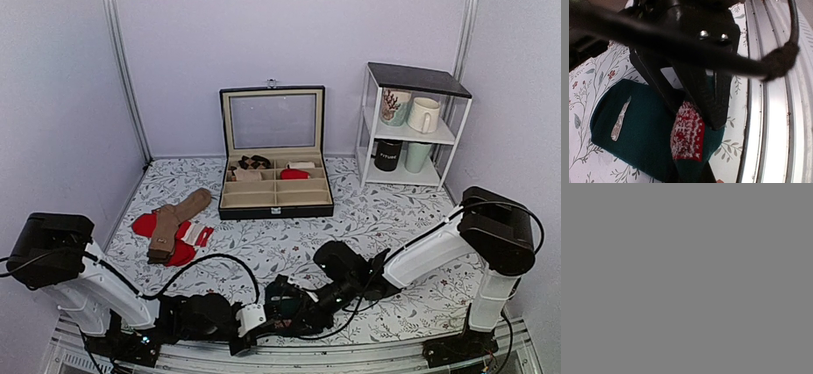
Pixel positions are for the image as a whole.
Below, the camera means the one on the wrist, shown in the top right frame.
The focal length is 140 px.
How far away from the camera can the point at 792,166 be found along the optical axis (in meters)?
0.086

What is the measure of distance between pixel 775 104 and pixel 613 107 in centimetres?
17.7

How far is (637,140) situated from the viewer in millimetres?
122

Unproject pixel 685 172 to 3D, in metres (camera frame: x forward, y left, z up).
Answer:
(0.065, 0.003, -0.043)

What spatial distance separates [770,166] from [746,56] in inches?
4.90

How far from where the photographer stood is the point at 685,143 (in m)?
0.076

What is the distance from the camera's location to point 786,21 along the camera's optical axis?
182mm

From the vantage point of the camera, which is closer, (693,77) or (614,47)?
(693,77)

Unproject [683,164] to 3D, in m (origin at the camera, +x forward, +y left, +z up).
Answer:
(0.068, 0.004, -0.040)

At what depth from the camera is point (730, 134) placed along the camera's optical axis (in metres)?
0.114

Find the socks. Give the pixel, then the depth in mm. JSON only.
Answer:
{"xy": [639, 134], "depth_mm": 124}

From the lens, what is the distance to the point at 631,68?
179 millimetres

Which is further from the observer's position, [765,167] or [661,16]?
[765,167]

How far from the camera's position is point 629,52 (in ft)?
0.659

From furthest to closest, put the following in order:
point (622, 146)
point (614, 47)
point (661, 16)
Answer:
point (614, 47) > point (622, 146) > point (661, 16)

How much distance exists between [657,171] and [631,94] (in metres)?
0.090

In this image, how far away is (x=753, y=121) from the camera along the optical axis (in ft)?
0.382

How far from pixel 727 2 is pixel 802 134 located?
13.3cm
